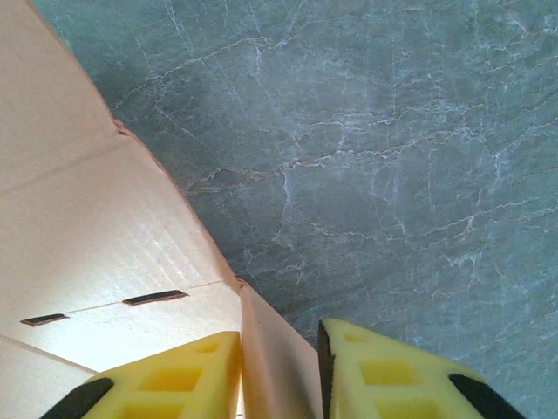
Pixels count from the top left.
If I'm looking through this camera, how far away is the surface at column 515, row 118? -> 21.8 centimeters.
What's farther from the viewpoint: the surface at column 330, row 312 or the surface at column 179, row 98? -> The surface at column 330, row 312.
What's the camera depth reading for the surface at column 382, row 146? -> 19.7 centimeters.
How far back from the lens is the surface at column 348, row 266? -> 21.7 centimeters.
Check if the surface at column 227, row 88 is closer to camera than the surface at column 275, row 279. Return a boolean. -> True
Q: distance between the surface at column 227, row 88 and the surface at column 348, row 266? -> 12.8 centimeters.
